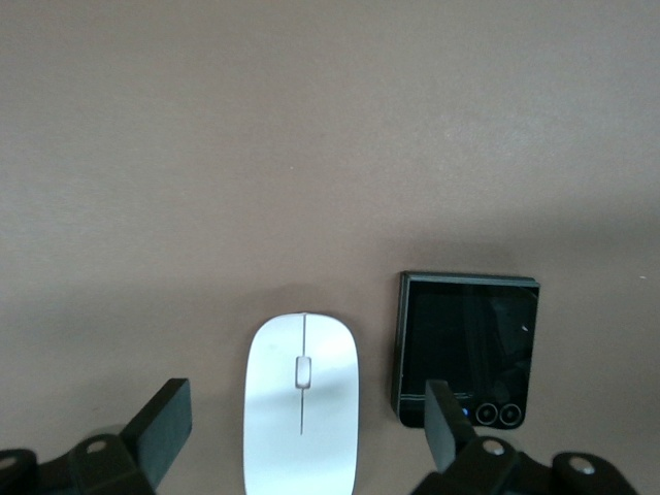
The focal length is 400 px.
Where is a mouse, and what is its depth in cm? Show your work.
Location: (301, 375)
Edges: (244, 403), (358, 403)
Apparent size = 358 - 244 = 114 px
Actual size ≈ 5.5 cm
Depth = focal length · actual size / apparent size = 400 · 5.5 / 114 = 19.3 cm
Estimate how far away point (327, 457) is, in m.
0.19
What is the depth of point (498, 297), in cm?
20.6
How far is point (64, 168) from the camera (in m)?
0.20
